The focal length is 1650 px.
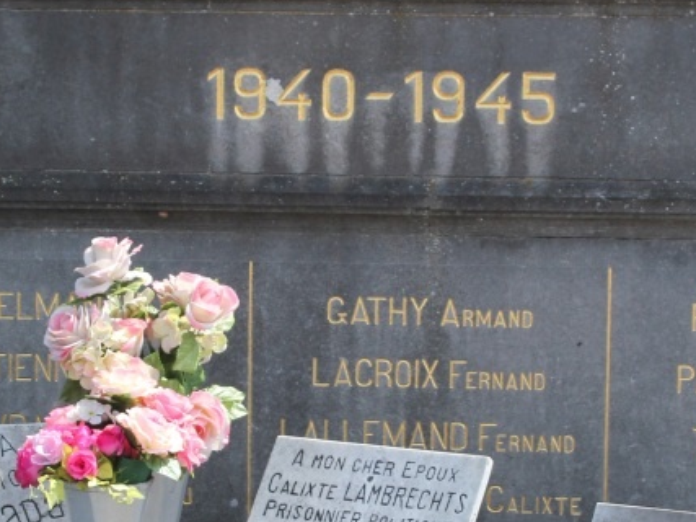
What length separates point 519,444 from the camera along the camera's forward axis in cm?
667

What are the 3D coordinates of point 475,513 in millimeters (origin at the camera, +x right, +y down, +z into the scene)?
(437, 865, 5626)

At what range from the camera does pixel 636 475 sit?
21.8 ft

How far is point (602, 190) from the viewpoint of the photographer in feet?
21.7

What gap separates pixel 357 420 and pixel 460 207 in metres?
0.96

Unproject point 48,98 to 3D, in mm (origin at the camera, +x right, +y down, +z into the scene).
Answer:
(-1212, -654, 6719)

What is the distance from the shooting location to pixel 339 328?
672cm

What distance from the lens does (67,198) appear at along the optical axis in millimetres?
6654

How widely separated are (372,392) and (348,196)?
803 mm

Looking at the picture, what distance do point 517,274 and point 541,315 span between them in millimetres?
193

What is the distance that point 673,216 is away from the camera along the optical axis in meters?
6.60

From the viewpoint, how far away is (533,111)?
6683 millimetres

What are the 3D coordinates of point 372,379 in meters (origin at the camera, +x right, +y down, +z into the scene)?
(0.10, 0.48, 6.71)

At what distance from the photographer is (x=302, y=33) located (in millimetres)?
6716

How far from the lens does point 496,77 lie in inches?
263

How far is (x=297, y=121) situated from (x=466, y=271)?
3.01 feet

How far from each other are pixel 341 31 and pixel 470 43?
0.52 m

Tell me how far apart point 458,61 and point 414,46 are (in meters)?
0.19
